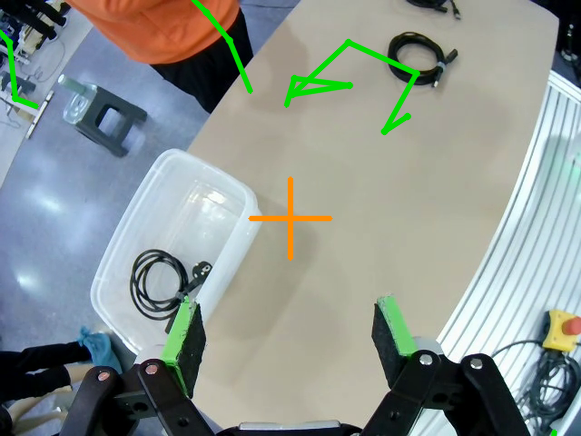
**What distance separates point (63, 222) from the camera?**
Roughly 1.92m.

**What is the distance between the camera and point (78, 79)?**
Roughly 2.23m.

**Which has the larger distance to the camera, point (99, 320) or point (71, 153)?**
Point (71, 153).

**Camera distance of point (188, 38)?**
Roughly 0.71m.

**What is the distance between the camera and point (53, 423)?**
Roughly 1.63m.

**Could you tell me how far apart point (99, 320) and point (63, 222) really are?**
Roughly 0.76m.

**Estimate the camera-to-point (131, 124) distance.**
Roughly 1.87m.

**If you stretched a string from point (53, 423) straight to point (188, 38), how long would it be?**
Roughly 2.61m.

